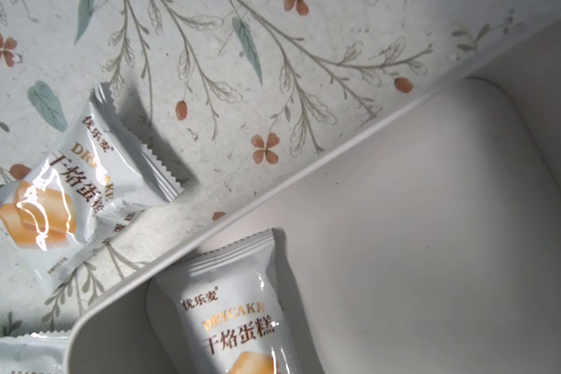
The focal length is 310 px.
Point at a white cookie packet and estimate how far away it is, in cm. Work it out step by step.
Position in the image: (99, 178)
Edge pixels: (11, 238), (139, 139)
Span in the image = √((139 - 11)² + (238 - 139)²) = 162 px
Actual span ≈ 6.9 cm
Depth = focal length × actual span / span in the image = 310 × 6.9 / 162 = 13.2 cm
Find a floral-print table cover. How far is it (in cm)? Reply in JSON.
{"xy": [254, 50], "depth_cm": 14.1}
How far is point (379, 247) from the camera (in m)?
0.141
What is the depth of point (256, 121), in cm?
14.3
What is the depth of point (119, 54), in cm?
14.7
